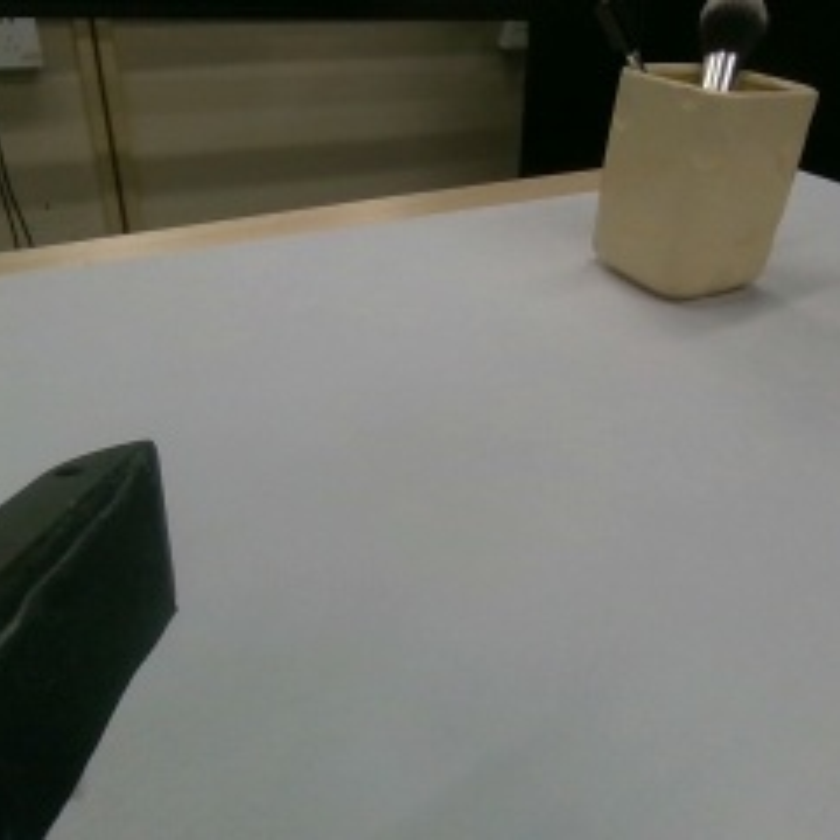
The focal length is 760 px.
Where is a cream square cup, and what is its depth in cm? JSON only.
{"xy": [701, 173], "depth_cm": 37.5}
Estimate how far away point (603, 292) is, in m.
0.422
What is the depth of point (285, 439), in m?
0.286
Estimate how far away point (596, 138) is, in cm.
132.7
